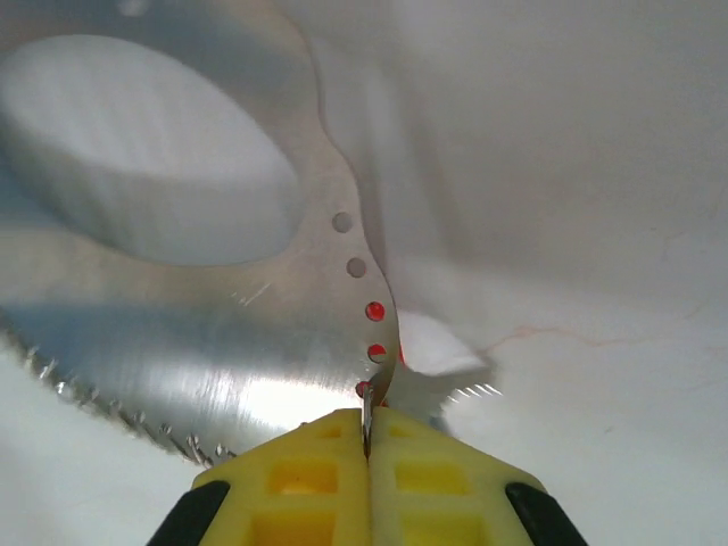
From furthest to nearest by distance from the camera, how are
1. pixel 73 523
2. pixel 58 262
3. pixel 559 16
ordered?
1. pixel 73 523
2. pixel 58 262
3. pixel 559 16

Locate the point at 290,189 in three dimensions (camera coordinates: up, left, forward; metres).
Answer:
(0.024, 0.021, 0.131)

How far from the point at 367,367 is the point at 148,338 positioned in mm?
78

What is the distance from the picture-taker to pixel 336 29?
11.5cm

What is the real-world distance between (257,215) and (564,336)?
0.320 feet

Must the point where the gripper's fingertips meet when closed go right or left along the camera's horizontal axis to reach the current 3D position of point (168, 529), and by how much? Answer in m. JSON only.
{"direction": "left", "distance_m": 0.025}

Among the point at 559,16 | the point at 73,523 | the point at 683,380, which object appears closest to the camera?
the point at 559,16

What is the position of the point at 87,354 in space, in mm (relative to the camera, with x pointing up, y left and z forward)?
(-29, 99, 160)

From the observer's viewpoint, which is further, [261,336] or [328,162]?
[261,336]

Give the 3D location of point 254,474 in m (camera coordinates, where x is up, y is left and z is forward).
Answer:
(-0.030, 0.016, 0.066)

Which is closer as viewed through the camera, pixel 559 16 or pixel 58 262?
pixel 559 16

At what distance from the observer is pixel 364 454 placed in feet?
0.236

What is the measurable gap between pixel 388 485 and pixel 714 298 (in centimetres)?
10.9

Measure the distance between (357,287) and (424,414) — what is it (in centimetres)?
4.8

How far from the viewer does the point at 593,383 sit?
0.133 meters

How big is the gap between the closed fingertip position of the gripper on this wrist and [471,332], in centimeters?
5.4

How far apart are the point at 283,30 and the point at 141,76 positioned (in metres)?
0.045

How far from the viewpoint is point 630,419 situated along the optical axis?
13.4cm

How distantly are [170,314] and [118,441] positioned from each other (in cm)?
6.5

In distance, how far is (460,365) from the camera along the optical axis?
13.8cm

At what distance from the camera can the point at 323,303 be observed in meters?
0.140

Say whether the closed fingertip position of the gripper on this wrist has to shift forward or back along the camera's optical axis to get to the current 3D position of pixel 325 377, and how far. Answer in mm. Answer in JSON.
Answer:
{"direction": "forward", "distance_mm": 51}

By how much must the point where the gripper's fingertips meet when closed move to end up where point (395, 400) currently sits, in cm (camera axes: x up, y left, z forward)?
(-0.8, -1.0, 5.3)

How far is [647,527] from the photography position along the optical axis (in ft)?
0.473

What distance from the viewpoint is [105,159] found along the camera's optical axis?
138mm

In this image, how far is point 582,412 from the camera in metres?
0.136

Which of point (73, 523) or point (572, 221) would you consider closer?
point (572, 221)
